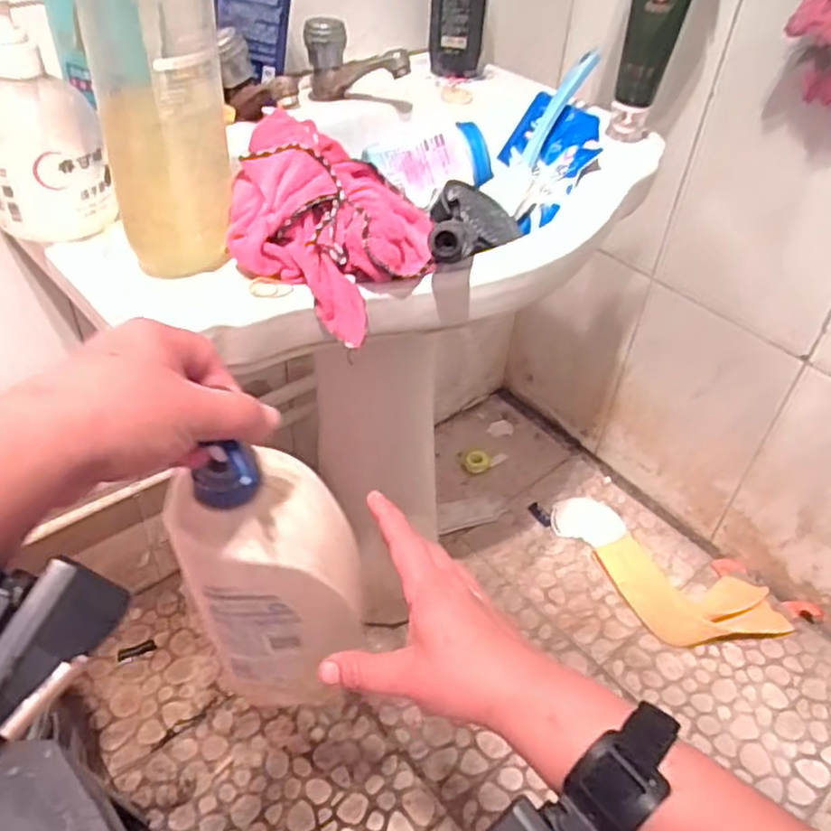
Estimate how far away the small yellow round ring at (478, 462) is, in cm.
130.4
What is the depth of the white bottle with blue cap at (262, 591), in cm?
43.9
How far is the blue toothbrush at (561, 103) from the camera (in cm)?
71.9
